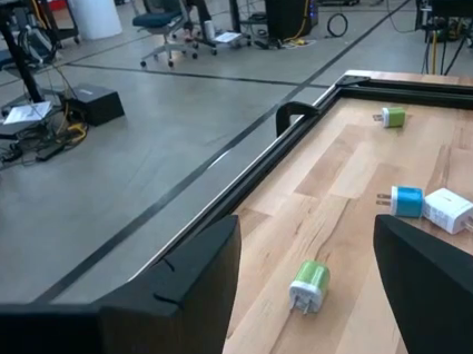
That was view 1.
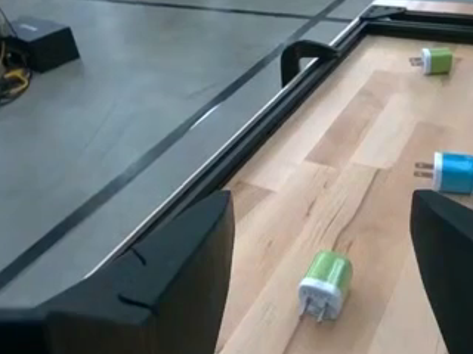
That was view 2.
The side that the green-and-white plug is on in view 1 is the right.
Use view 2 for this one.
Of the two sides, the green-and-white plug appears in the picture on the right.
